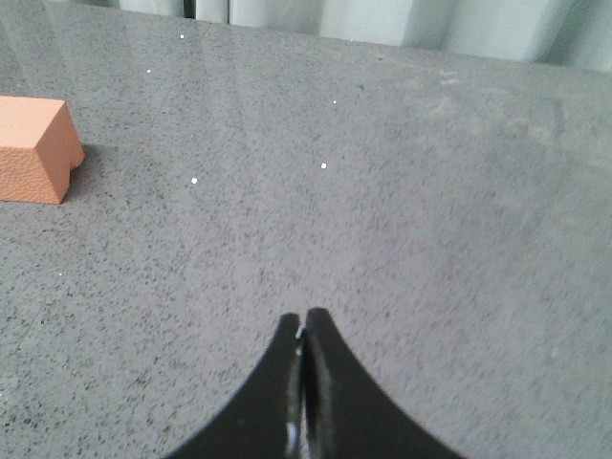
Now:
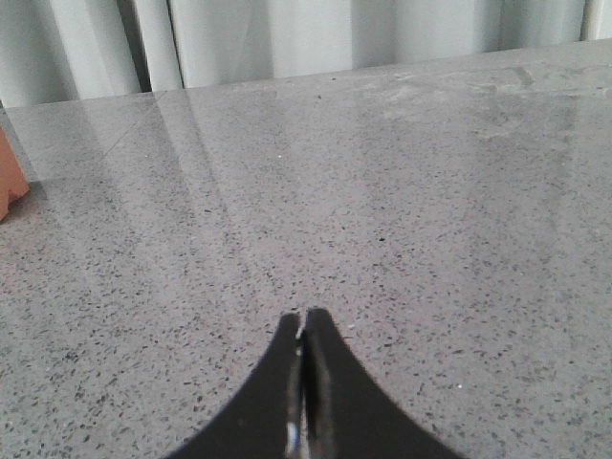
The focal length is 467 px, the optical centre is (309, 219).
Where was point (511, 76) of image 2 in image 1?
[547, 115]
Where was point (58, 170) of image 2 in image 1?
[109, 132]
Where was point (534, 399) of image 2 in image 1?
out of view
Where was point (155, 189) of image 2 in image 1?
[201, 191]
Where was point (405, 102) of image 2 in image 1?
[441, 125]
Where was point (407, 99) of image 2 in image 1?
[444, 121]
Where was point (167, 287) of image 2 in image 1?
[212, 325]
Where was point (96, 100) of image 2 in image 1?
[139, 17]
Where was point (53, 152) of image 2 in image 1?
[101, 99]
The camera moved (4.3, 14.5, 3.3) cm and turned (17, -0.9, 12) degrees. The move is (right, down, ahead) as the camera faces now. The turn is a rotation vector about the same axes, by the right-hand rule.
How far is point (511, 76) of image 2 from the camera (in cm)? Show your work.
Same point in image 1: (547, 115)
Lens distortion: small
Without the rotation = (547, 115) rotated by (-17, 0.9, -12) degrees = (536, 208)
Disparity in y = 208 − 76 = 132 px
Pixels from centre = 208 − 219 = -11 px
Depth = (focal length × move down − pixels from centre × move ahead) ÷ disparity = (467 × 14.5 − (-11) × 3.3) ÷ 132 = (6771.5 − (-36.3)) ÷ 132 = 6807.8 ÷ 132 = 51.6 cm
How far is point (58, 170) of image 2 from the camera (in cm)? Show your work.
Same point in image 1: (109, 132)
Lens distortion: small
Without the rotation = (109, 132) rotated by (-17, 0.9, -12) degrees = (118, 313)
Disparity in y = 313 − 170 = 143 px
Pixels from centre = 313 − 219 = 94 px
Depth = (focal length × move down − pixels from centre × move ahead) ÷ disparity = (467 × 14.5 − 94 × 3.3) ÷ 143 = (6771.5 − 310.2) ÷ 143 = 6461.3 ÷ 143 = 45.2 cm
